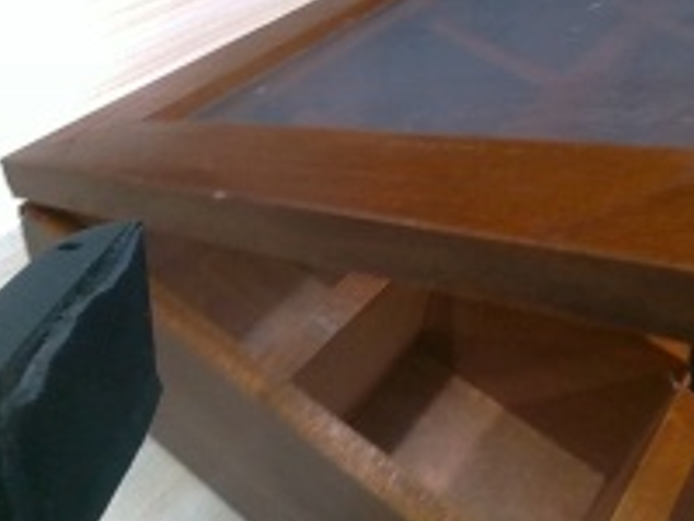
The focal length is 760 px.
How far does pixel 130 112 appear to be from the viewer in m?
0.172

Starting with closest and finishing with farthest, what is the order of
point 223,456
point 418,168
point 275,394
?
point 418,168 → point 275,394 → point 223,456

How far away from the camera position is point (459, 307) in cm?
18.9

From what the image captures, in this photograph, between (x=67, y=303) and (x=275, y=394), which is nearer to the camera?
(x=67, y=303)

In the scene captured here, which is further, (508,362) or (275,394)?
(508,362)

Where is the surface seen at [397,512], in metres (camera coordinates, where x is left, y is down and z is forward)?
(-0.008, 0.041, 0.125)

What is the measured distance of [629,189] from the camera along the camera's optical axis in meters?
0.082

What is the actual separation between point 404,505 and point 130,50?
223 millimetres

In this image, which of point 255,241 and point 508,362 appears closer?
point 255,241

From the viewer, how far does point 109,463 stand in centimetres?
8.4

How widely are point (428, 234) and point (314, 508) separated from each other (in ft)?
0.263

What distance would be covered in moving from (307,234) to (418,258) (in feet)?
0.058

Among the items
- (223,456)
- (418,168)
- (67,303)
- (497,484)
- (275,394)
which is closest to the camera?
(67,303)

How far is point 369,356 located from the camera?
17.6cm

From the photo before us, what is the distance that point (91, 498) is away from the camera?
0.080 m

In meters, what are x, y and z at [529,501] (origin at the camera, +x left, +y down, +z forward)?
(-0.043, 0.057, 0.183)

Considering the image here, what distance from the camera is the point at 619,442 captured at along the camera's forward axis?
18.0cm

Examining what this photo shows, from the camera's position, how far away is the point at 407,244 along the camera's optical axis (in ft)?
0.291

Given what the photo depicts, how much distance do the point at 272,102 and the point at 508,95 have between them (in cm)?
5.6

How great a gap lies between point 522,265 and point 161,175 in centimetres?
6.9

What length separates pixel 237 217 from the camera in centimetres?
10.8

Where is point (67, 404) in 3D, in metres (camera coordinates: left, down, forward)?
(0.028, 0.014, 0.075)

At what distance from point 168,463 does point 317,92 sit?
95 millimetres
